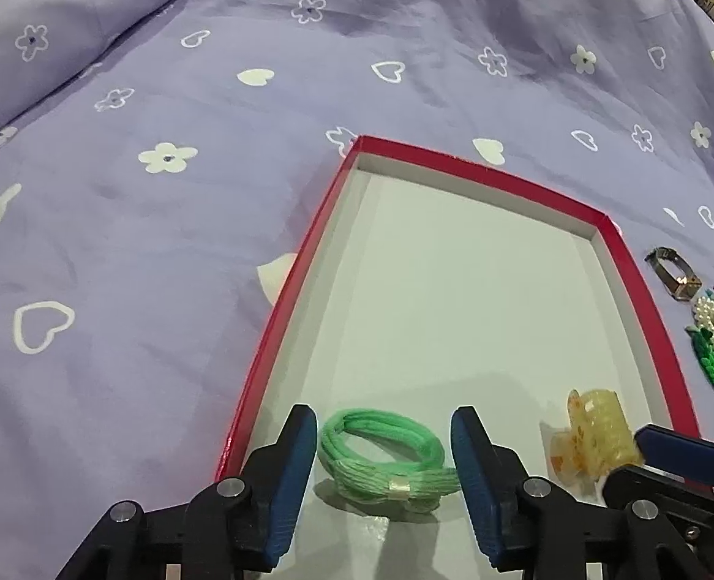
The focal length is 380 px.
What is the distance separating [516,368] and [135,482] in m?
0.176

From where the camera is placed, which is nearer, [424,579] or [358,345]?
[424,579]

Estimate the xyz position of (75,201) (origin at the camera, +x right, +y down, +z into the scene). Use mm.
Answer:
(-188, -62, 196)

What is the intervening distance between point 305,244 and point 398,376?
0.072 meters

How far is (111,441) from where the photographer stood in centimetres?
11.4

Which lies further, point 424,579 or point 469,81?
point 469,81

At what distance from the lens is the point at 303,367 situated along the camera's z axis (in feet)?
0.508

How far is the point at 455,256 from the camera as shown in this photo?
0.223 meters

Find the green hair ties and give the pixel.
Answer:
(386, 460)

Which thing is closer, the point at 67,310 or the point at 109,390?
the point at 109,390

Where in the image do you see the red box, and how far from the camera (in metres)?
(639,294), 0.202 metres

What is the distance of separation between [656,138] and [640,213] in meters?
0.216

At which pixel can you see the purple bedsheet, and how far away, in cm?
(156, 255), 18.3 cm

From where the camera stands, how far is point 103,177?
214 mm

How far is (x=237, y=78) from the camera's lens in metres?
0.322

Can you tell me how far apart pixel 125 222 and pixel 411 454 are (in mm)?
199

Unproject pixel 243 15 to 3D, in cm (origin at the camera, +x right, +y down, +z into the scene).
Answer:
(-15.2, -35.7, 37.9)

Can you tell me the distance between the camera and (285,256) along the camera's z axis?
0.646 feet

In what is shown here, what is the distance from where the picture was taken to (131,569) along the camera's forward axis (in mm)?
49

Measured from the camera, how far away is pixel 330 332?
0.558 ft
